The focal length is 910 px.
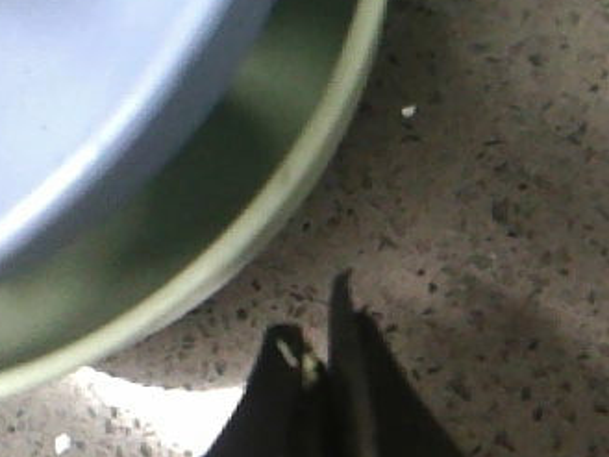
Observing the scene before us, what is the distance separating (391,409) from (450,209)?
2.93 inches

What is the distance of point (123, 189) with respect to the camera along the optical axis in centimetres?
10.0

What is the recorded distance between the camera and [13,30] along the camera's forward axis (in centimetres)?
14.5

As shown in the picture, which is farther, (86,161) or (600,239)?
(600,239)

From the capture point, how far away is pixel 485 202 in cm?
16.0

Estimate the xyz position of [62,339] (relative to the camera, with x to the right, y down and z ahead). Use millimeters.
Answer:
(-30, 14, 115)

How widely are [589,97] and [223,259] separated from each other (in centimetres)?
8.3

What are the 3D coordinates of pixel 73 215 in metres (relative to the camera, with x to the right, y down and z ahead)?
(-0.024, -0.001, 0.094)

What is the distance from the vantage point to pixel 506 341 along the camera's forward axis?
0.156 metres

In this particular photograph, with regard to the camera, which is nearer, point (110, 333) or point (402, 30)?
point (110, 333)

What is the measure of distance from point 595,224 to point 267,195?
0.235 feet

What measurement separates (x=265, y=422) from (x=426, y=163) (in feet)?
0.273

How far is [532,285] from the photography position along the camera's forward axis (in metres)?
0.156

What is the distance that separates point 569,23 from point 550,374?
6.2 cm

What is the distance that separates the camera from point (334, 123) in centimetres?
10.9

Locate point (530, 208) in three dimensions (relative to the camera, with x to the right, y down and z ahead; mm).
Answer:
(39, -4, 158)

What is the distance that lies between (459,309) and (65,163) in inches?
3.44

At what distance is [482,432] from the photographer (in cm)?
15.4

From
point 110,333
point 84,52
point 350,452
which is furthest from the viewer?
point 84,52

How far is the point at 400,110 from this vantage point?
6.52 inches

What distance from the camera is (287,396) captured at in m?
0.095

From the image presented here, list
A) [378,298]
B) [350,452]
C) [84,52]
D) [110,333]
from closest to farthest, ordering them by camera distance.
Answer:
[350,452] → [110,333] → [84,52] → [378,298]
